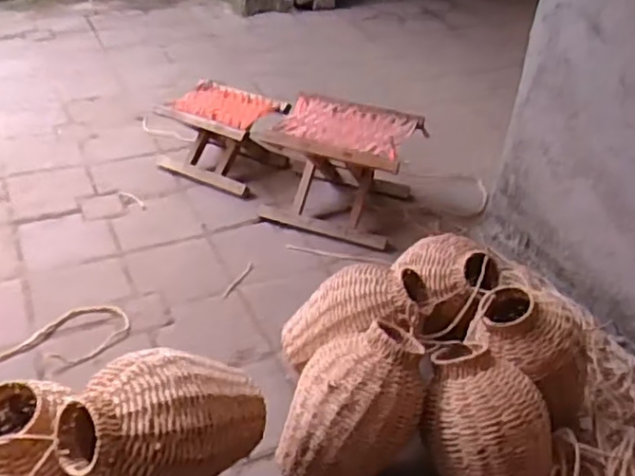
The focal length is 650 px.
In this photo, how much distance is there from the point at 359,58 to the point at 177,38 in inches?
29.08

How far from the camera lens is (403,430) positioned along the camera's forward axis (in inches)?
35.25

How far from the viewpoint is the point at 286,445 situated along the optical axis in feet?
3.129

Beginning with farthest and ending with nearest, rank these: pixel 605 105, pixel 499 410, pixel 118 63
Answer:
1. pixel 118 63
2. pixel 605 105
3. pixel 499 410

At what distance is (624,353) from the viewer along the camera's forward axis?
4.326 feet

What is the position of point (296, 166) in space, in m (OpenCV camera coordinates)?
(-0.058, -0.200, 1.816)

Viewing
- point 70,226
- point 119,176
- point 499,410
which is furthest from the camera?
point 119,176

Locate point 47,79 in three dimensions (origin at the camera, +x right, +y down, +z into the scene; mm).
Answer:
(-940, -554, 2253)

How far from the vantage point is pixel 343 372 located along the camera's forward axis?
0.889 meters

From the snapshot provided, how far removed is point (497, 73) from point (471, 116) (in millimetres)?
334

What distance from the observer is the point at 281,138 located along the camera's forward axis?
1.490m

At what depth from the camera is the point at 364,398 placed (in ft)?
2.875

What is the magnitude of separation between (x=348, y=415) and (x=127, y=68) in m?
1.862

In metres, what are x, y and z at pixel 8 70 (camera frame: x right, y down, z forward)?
(-1.104, -0.598, 2.303)

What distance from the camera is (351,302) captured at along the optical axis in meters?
1.047

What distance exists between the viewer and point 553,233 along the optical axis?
1.440m

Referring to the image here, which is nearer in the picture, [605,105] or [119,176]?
[605,105]

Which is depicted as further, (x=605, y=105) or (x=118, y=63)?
(x=118, y=63)

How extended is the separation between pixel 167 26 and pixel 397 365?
225.3 cm

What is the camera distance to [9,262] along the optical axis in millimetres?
1434

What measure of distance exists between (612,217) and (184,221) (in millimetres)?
963

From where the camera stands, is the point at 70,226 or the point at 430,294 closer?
the point at 430,294

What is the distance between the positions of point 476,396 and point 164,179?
3.709ft
